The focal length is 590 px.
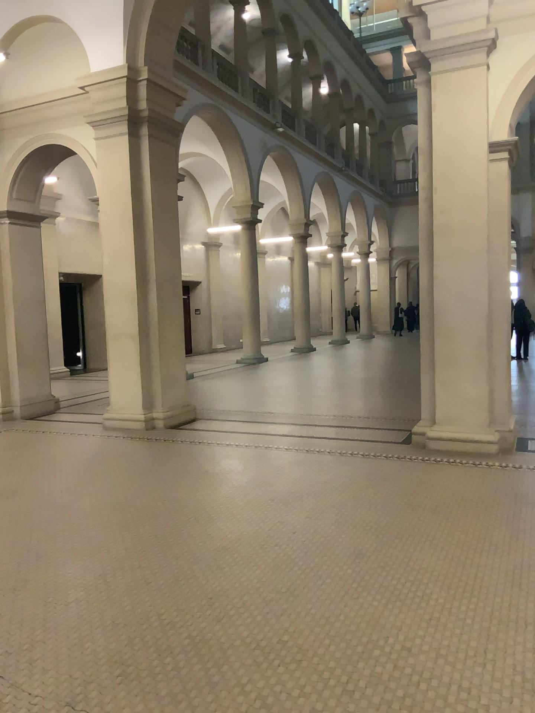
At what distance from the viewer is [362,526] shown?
414cm

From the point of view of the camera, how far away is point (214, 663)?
8.58 feet

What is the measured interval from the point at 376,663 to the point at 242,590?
0.93m

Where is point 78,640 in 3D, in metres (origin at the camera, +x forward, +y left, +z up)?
(2.83, 0.90, -1.40)

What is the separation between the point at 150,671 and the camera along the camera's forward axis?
101 inches

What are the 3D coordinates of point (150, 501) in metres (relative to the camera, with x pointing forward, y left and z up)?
(4.80, 0.94, -1.24)

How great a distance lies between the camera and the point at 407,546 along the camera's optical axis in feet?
12.4

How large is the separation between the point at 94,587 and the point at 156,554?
1.67 ft

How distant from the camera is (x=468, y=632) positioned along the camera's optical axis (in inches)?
110

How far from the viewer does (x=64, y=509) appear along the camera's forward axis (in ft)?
15.2

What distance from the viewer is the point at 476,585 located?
128 inches

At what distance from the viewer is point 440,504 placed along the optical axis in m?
4.50

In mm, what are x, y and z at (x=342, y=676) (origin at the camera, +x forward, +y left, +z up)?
(2488, -322, -1384)

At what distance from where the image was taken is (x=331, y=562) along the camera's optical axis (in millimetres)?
3586
